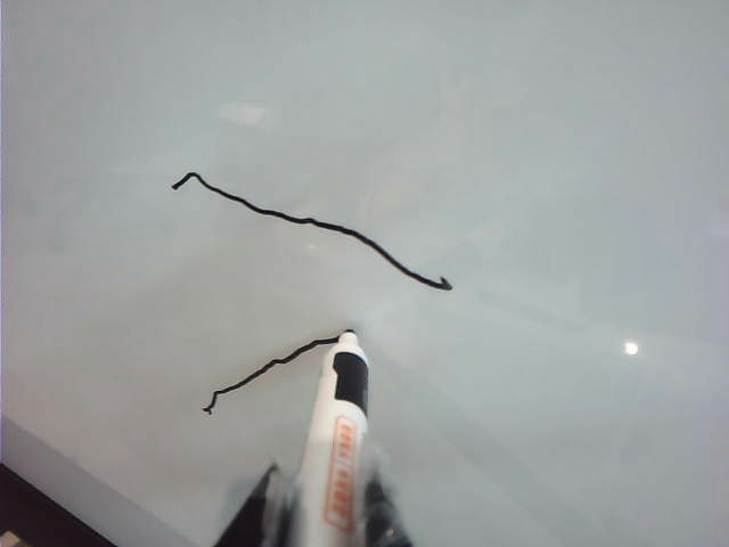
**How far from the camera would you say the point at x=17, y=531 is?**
45.3 centimeters

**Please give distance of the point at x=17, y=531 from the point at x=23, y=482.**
5.0 centimeters

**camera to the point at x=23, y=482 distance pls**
48.9 centimeters

